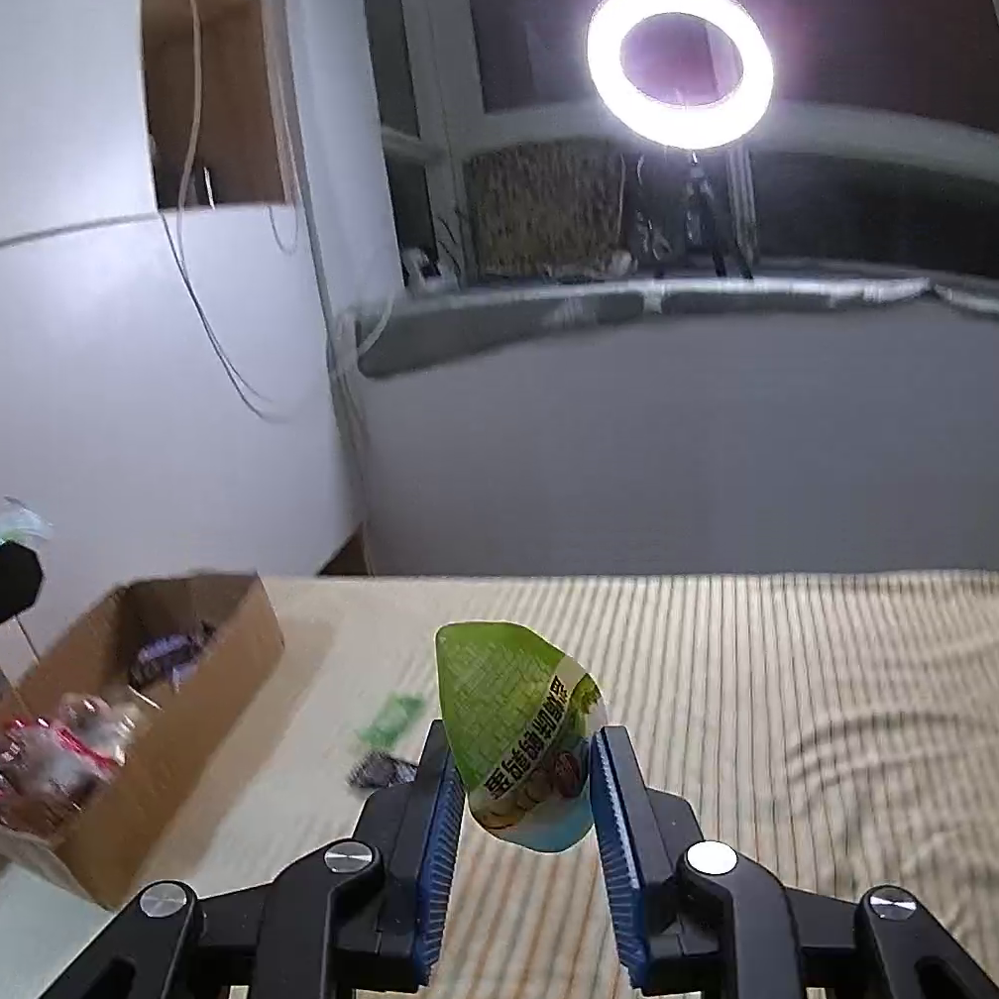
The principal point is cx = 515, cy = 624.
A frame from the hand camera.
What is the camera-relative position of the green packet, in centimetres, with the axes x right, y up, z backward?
(0.0, -2.3, -11.3)
